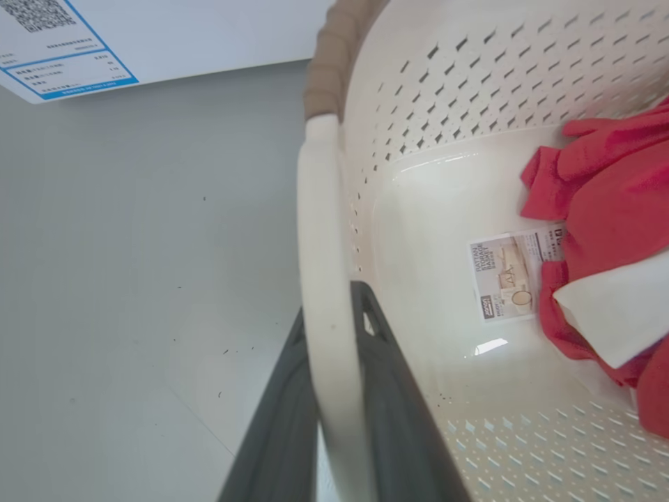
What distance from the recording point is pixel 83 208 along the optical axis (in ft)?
0.724

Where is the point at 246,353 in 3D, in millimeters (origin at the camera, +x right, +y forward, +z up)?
(-57, 220, -66)

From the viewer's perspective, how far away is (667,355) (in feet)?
0.543

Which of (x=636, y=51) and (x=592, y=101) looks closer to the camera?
(x=636, y=51)

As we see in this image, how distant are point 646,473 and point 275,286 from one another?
0.752ft

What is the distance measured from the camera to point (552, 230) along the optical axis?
219 millimetres

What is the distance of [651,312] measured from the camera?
16.4 cm

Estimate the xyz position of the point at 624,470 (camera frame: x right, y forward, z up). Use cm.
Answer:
(15.6, 17.0, -11.8)

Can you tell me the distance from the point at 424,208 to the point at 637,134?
129 millimetres

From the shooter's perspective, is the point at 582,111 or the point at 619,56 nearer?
the point at 619,56

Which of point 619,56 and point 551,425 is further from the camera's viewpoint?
point 551,425

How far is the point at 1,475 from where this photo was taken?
21.9cm

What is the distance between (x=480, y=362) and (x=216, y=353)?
17.2 centimetres

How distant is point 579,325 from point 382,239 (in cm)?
12.5

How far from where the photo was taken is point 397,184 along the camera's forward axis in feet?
0.734

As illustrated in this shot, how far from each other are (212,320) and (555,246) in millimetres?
231

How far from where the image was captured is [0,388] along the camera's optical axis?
0.220 metres

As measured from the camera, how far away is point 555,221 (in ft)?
0.715

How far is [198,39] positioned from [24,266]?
0.185m

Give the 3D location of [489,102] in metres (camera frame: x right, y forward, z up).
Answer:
(0.090, 0.189, 0.087)

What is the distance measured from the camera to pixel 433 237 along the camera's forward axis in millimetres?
225
